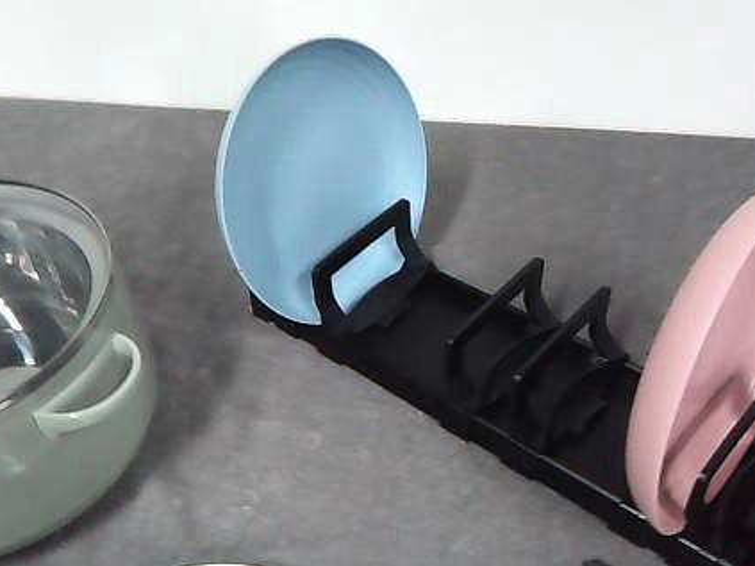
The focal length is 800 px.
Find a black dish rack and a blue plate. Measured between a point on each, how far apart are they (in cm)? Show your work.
Black dish rack: at (456, 366), depth ≈ 53.5 cm
Blue plate: at (322, 143), depth ≈ 59.7 cm
Difference in the image plane ≈ 18.8 cm
Depth difference = 59.7 − 53.5 = 6.2 cm
Total distance = √(difference in the image plane² + depth difference²) = √(18.8² + 6.2²) = 19.8 cm
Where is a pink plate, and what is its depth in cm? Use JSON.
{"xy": [738, 316], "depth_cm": 47.0}
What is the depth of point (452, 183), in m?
0.743
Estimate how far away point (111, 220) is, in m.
0.759
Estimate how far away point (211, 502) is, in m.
0.541
